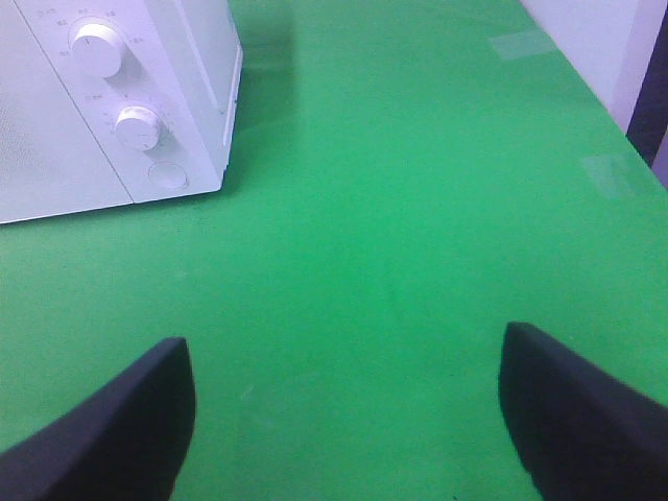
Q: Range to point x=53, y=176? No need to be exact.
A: 511 mm
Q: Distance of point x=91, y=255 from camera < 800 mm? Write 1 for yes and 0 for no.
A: 1
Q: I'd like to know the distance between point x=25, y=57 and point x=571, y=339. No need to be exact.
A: 477 mm
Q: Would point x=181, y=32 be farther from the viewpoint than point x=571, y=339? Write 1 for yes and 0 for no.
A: 1
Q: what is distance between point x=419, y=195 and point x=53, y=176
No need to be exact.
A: 356 mm
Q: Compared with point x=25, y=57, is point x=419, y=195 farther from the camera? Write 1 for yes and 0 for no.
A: 1
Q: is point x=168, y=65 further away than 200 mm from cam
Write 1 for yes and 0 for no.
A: 1
